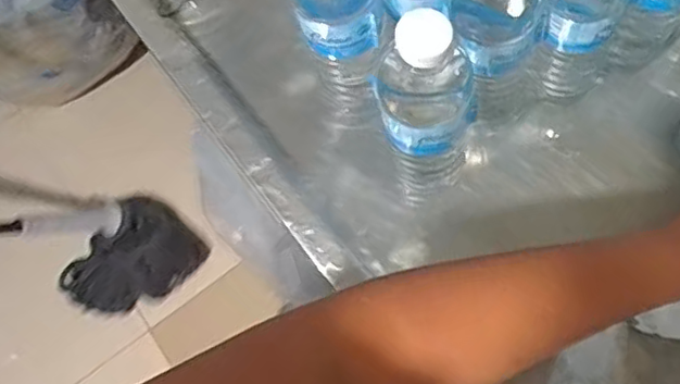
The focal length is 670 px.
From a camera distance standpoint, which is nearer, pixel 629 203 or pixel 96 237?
pixel 629 203

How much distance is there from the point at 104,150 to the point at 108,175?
10.6 cm

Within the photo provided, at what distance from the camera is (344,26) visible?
0.444m

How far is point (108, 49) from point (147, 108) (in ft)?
0.967

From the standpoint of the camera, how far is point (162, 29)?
621mm

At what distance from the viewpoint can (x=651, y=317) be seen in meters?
0.463

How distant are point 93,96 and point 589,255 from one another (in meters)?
1.459

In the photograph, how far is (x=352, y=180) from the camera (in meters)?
0.573

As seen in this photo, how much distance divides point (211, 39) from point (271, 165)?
14.5 cm

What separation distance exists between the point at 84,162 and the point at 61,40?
0.576 metres

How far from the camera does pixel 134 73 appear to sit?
1.624m

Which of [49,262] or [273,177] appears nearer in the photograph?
[273,177]

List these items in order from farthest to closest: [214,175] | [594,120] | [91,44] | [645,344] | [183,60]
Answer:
[91,44] > [214,175] > [183,60] > [594,120] > [645,344]

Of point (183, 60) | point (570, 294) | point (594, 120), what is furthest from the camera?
point (183, 60)

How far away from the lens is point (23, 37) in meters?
1.291

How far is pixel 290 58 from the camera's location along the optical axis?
2.011 ft

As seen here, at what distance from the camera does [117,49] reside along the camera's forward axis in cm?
149.1

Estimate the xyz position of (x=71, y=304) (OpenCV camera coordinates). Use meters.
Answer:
(-0.527, 0.216, 1.485)

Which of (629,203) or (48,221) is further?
(48,221)

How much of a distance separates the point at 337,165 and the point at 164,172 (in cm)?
146.8

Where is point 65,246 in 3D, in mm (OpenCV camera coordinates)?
(-541, 100, 1480)

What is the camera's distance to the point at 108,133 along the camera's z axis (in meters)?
1.770

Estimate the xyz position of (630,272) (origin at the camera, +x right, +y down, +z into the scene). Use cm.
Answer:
(16.3, 4.5, 36.1)
